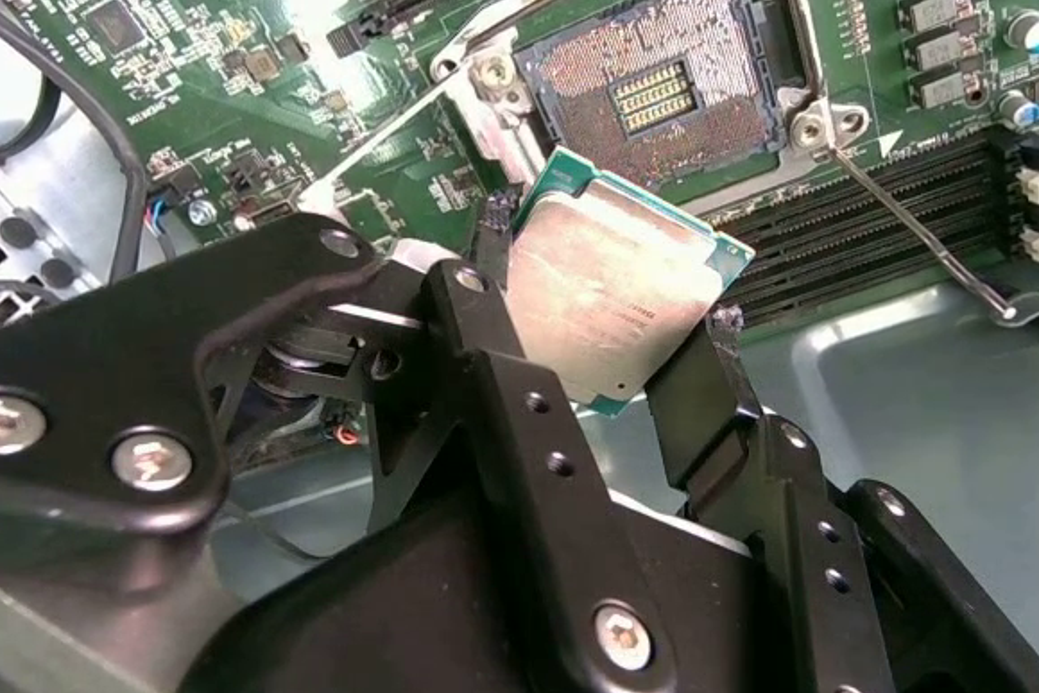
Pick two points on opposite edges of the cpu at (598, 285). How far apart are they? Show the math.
Physical size ≈ 4.2 cm
Endpoints: (513, 234), (685, 338)
Apparent size = sqrt((685 - 513)^2 + (338 - 234)^2) = 201 px
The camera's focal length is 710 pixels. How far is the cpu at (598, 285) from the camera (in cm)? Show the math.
Distance from the camera = focal length * physical size / apparent size = 710 * 4.2 / 201 = 14.8 cm
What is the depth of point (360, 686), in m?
0.06
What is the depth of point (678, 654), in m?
0.07
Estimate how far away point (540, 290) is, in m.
0.14
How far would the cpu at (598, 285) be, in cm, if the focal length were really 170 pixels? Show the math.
Distance from the camera = focal length * physical size / apparent size = 170 * 4.2 / 201 = 3.6 cm
